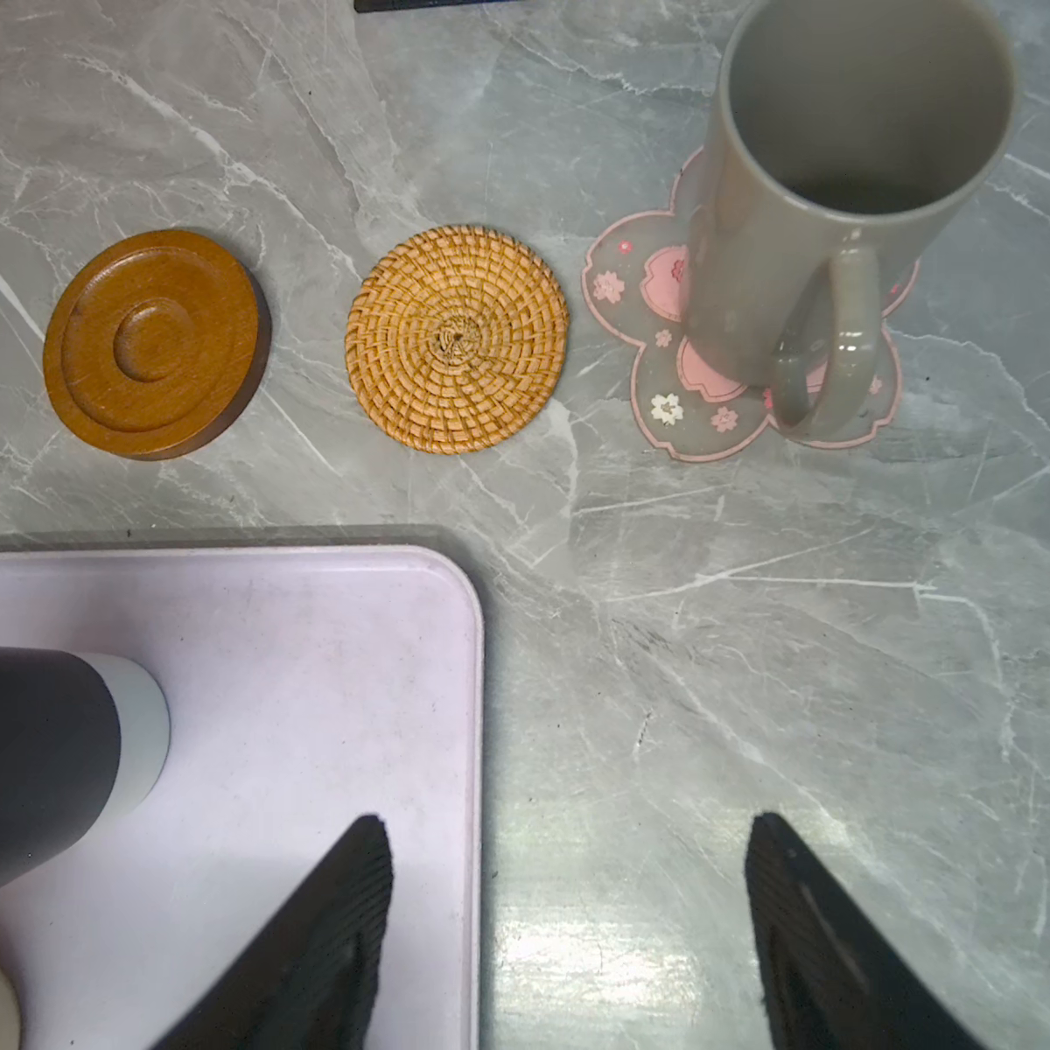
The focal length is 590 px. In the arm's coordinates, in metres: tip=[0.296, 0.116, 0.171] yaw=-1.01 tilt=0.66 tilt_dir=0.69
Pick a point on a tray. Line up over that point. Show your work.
Tray: pixel (292, 654)
Spot straight below the gripper: (599, 710)
Offset right in the picture ≈ -0.136 m
Offset up in the picture ≈ 0.023 m
Picture right, in the arm's axes = (cos(yaw), sin(yaw)) = (cos(-1.01), sin(-1.01)) = (0.532, -0.847)
Picture up, in the arm's axes = (-sin(yaw), cos(yaw)) = (0.847, 0.532)
Move = offset right × picture right + offset up × picture up = -0.136 × (0.532, -0.847) + 0.023 × (0.847, 0.532) = (-0.053, 0.127) m
Target = tip + move = (0.296, 0.116) + (-0.053, 0.127) = (0.243, 0.243) m
Length of the move = √((-0.053)² + 0.127²) = 0.138 m
Lined up to begin with (within 0.02 m)? 0.138 ≥ 0.02, so no
